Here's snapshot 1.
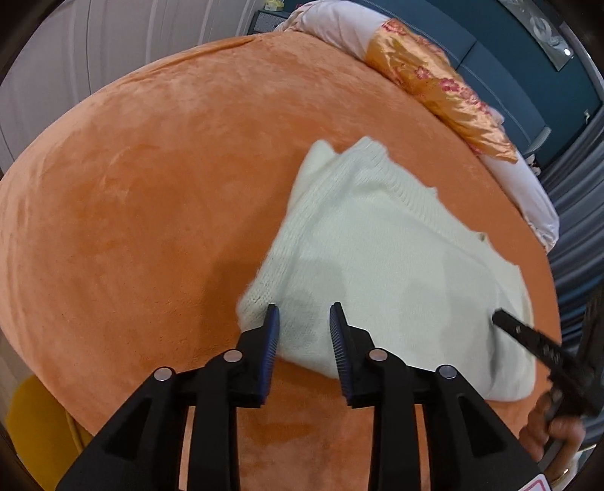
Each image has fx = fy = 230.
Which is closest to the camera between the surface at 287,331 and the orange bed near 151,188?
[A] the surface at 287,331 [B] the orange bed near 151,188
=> [A] the surface at 287,331
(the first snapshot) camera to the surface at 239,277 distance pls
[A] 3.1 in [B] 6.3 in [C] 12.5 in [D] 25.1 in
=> [B] 6.3 in
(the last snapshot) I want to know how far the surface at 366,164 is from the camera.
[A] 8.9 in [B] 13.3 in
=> [A] 8.9 in
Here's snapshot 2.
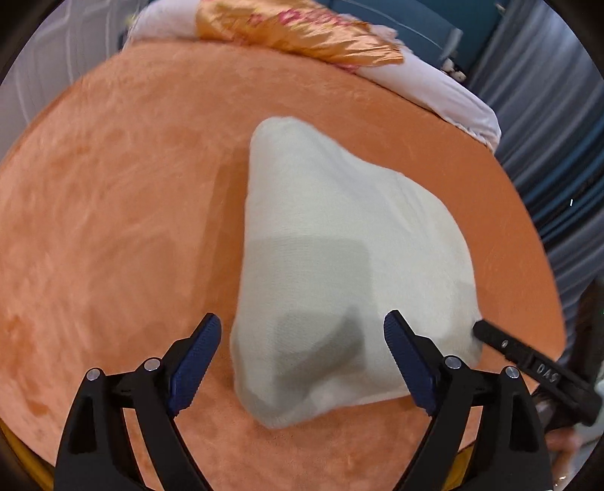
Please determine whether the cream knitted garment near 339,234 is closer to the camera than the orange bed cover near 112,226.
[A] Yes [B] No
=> [A] Yes
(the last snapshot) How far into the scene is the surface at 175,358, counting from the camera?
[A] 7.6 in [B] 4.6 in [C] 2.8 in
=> [C] 2.8 in
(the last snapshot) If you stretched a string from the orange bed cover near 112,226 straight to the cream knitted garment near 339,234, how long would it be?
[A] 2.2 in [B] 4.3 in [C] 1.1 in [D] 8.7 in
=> [D] 8.7 in
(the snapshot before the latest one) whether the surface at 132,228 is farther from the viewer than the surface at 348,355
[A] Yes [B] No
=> [A] Yes
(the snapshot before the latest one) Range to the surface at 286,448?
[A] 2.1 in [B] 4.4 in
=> [B] 4.4 in
